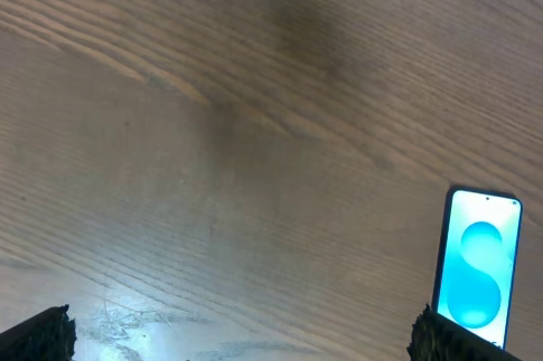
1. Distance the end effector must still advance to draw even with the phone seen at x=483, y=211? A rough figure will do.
Along where the gripper points, the separation between its tips and the phone is 24 centimetres.
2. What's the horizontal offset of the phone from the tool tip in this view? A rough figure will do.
Compared with the fingertips, the phone sits off to the side by 23 centimetres to the right.
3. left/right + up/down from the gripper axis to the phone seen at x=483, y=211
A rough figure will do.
To line the gripper up with the phone seen at x=483, y=211 in its own frame, it should move 23 centimetres to the right and 9 centimetres down.
